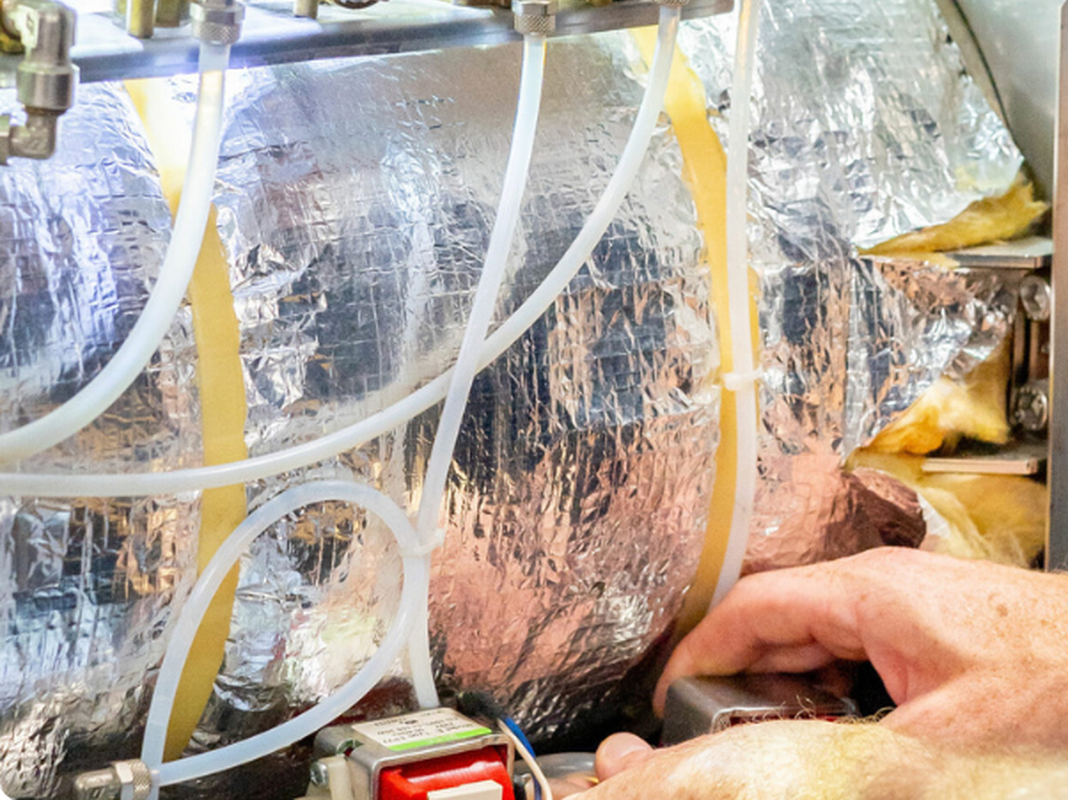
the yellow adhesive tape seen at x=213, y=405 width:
18 millimetres.
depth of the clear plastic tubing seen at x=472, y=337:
1023 millimetres.
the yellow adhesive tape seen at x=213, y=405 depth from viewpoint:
994 millimetres.
